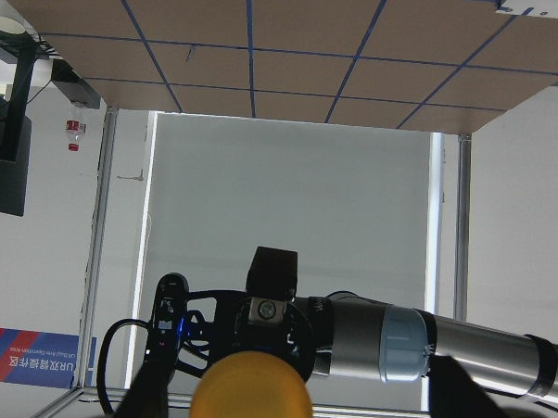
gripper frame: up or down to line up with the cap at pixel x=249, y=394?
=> down
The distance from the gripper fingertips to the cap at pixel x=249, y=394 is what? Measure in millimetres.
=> 121 mm
